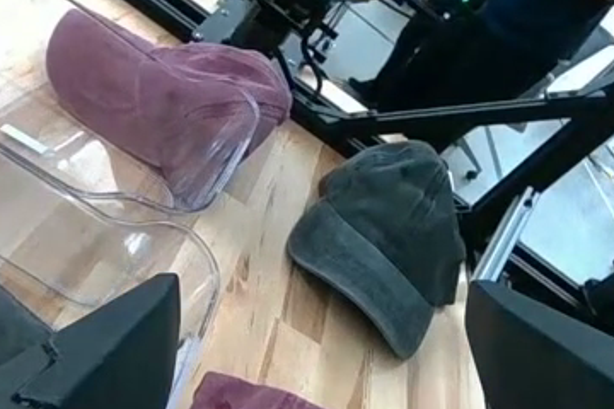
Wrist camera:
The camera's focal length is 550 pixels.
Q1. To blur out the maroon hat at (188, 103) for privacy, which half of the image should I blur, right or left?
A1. left

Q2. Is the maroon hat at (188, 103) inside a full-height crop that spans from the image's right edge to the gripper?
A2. no

